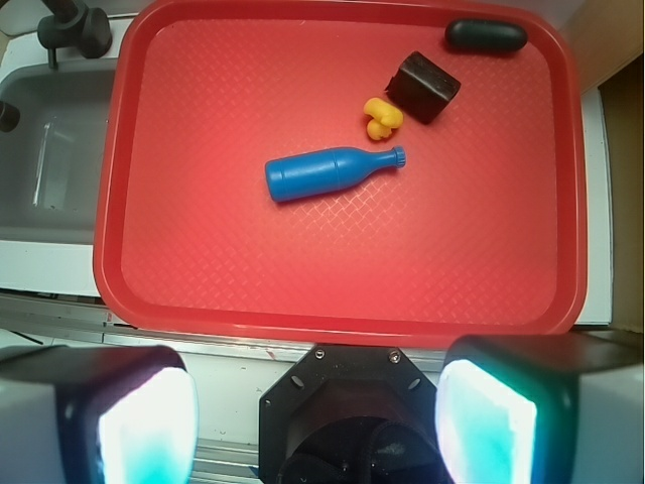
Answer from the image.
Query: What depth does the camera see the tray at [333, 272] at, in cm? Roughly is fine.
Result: That's 31 cm.
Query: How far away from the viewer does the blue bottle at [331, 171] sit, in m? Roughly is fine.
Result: Estimated at 0.29 m.
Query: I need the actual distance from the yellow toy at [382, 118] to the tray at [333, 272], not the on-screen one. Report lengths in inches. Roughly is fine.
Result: About 6 in, straight-line.
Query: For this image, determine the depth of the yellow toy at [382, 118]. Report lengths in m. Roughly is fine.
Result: Roughly 0.30 m from the viewpoint.
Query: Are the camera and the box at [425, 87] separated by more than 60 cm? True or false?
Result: false
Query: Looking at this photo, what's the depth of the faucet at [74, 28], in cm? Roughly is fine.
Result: I'd estimate 32 cm.
